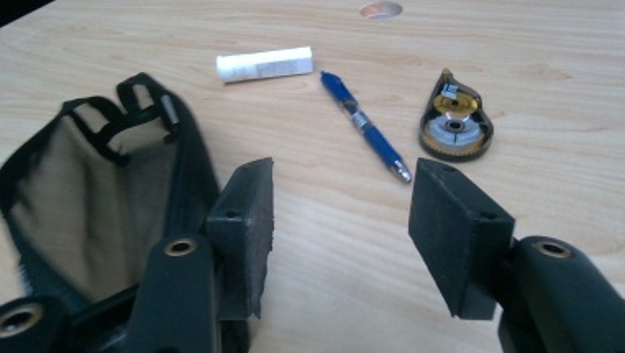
the depth at the surface at (x=396, y=186) in centimeters? Reply in plain English.
Looks like 23.8 centimetres.
the depth at the correction tape roller at (x=455, y=127) in centimeters? Reply in plain English.
Looks like 25.3 centimetres.
the depth at the surface at (x=417, y=53) in centimeters? Reply in plain English.
Looks like 34.5 centimetres.
the depth at the white tube at (x=263, y=61) in centimeters? Reply in plain English.
Looks like 33.0 centimetres.
the depth at the surface at (x=391, y=145) in centimeters? Reply in plain English.
Looks like 25.2 centimetres.
